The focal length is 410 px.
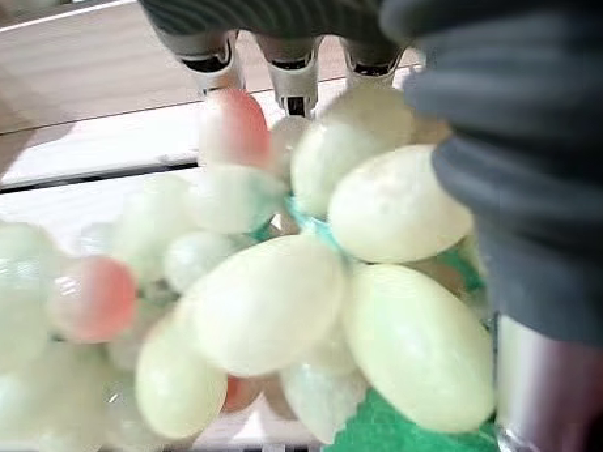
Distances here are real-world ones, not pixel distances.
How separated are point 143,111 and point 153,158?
0.07 meters

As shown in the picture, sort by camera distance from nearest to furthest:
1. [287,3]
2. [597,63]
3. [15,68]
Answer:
[597,63], [287,3], [15,68]

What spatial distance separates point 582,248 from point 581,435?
1.42 inches

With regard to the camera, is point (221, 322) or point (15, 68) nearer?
point (221, 322)

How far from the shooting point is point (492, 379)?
0.233 ft

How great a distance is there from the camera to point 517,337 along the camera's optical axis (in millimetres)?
62

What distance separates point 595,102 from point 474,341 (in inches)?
1.84

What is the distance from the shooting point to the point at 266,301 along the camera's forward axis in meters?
0.08

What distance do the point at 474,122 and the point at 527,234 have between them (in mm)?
17

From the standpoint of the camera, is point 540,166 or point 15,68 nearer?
point 540,166

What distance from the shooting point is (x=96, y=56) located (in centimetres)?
28.4

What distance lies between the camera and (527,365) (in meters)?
0.06

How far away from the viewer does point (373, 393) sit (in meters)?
0.09

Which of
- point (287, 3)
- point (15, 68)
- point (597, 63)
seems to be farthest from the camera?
point (15, 68)

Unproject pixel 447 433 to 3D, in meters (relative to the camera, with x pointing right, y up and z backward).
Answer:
(0.029, -0.042, -0.078)

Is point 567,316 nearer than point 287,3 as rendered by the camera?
Yes

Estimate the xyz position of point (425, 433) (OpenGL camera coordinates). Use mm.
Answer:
(27, -45, -84)

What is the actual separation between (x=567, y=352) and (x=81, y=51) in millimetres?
315

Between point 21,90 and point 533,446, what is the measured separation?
35.4 centimetres

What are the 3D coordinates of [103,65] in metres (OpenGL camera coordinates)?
(-0.125, 0.102, -0.287)

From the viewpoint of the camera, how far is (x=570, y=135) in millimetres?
47

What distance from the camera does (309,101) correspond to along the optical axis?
15.2 cm

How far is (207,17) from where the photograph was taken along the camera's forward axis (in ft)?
0.28
